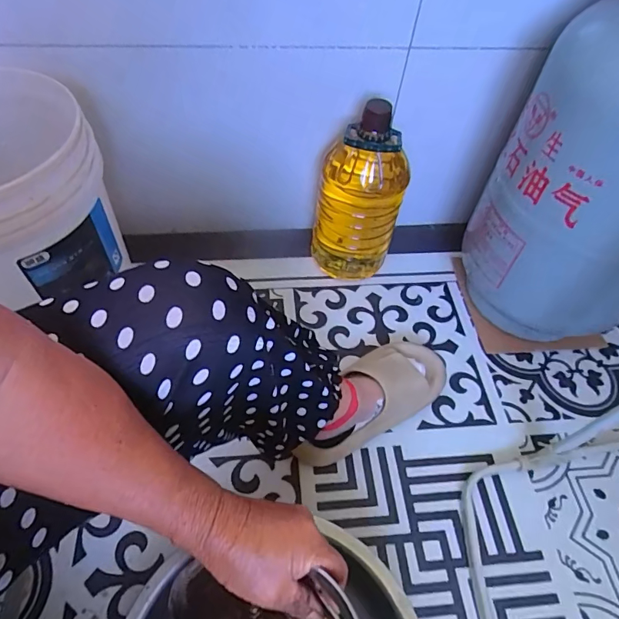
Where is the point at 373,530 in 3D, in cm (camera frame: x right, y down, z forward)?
(9.3, 32.5, 66.8)

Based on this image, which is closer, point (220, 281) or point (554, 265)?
point (220, 281)

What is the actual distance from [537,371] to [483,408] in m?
0.139

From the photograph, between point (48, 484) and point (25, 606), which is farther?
point (25, 606)

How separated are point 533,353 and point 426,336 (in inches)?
7.79

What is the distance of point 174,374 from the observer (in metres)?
0.350

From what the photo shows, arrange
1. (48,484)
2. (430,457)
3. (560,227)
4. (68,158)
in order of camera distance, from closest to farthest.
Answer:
(48,484) → (68,158) → (560,227) → (430,457)

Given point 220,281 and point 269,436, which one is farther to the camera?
point 269,436

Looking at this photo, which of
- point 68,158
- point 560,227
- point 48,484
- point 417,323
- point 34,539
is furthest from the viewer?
point 417,323

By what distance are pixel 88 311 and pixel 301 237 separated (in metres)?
0.672

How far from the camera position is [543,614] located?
0.622m

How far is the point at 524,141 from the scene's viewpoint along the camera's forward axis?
637 mm

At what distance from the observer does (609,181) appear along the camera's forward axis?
1.763ft

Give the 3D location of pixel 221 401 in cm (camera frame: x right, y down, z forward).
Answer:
(-8.3, 8.6, 41.6)

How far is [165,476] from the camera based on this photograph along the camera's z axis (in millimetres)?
309

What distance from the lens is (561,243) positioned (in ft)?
2.073

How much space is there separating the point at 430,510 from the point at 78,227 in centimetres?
66.4

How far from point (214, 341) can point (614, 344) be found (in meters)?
0.838

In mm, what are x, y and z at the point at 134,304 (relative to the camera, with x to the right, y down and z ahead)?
(-137, -4, 342)

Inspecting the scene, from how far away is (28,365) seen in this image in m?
0.270

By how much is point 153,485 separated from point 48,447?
0.234ft

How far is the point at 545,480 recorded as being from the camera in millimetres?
717

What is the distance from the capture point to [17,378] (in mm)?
267
